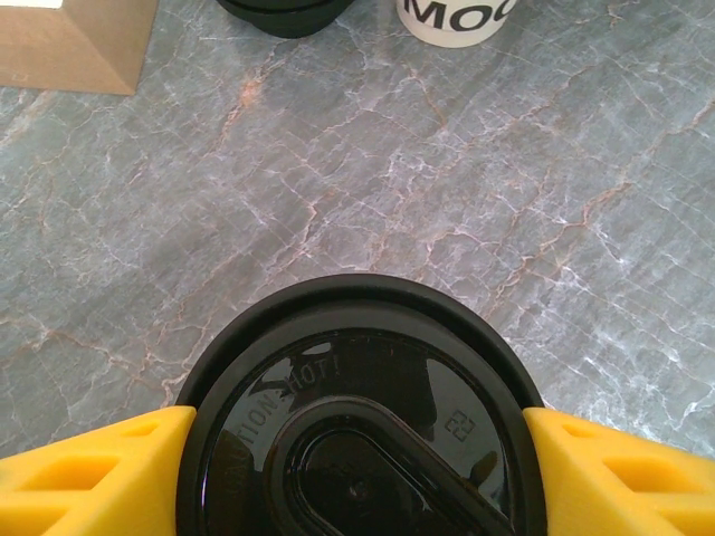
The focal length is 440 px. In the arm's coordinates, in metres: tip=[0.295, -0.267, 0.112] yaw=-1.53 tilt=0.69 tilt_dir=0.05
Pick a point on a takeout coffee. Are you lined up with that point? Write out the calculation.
Takeout coffee: at (358, 415)
Where the gripper would land if lowered vertically: (357, 431)
Gap right in the image ≈ 0.000 m
Gap up in the image ≈ 0.005 m
Image right, in the arm's axes = (cos(yaw), sin(yaw)) = (cos(-1.53), sin(-1.53)) = (0.041, -0.999)
Image up, in the arm's axes = (-sin(yaw), cos(yaw)) = (0.999, 0.041)
Move = gap right × image right + gap up × image up = 0.000 × (0.041, -0.999) + 0.005 × (0.999, 0.041) = (0.005, 0.000) m
Target = tip + move = (0.295, -0.267) + (0.005, 0.000) = (0.300, -0.267) m
Distance to move = √(0.005² + 0.000²) = 0.005 m
Lined up (within 0.02 m)? 0.005 < 0.02, so yes
